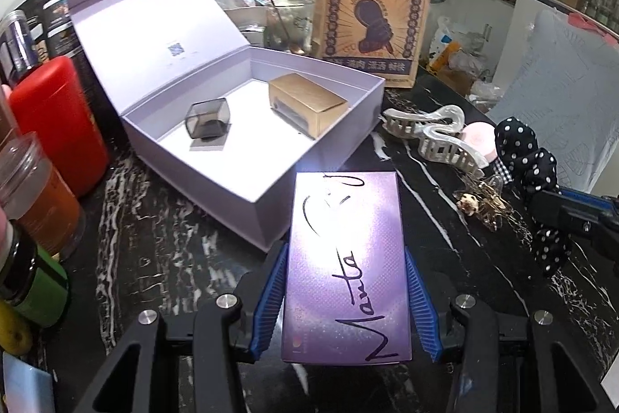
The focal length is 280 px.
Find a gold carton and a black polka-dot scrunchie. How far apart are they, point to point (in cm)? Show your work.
Gold carton: pixel (307, 103), depth ≈ 28.6 cm
Black polka-dot scrunchie: pixel (531, 160), depth ≈ 13.6 cm
Gap in the image plane ≈ 16.4 cm
Depth gap = 28.6 - 13.6 = 15.0 cm
Distance = √(gap in the image plane² + depth gap²) = √(16.4² + 15.0²) = 22.2 cm
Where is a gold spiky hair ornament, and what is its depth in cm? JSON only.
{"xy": [484, 205], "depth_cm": 22.8}
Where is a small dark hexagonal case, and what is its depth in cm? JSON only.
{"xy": [208, 118], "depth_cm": 27.3}
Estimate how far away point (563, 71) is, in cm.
59.3
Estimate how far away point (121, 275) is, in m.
0.170
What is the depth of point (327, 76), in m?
0.343
